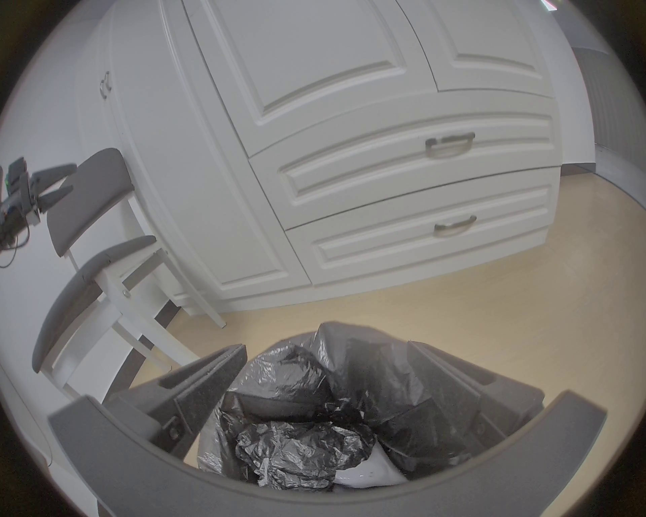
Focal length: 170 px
[INFO] farthest of point (177, 353) and point (460, 166): Point (460, 166).
[INFO] farthest of point (239, 198) and point (474, 348): Point (239, 198).
[INFO] distance camera to point (300, 167): 32 cm.
[INFO] distance camera to point (231, 203): 38 cm.
[INFO] point (334, 174) observed depth: 33 cm.
[INFO] 3D dist point (460, 166) to point (334, 174): 26 cm.
